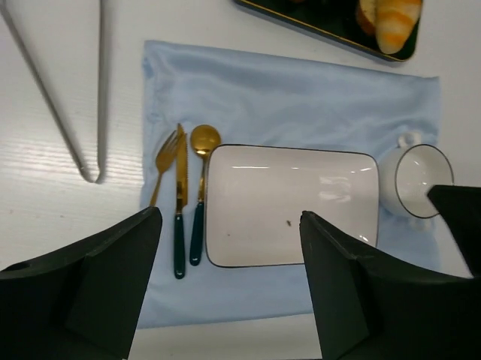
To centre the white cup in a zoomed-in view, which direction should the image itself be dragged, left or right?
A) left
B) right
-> A
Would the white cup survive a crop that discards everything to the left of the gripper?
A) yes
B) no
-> A
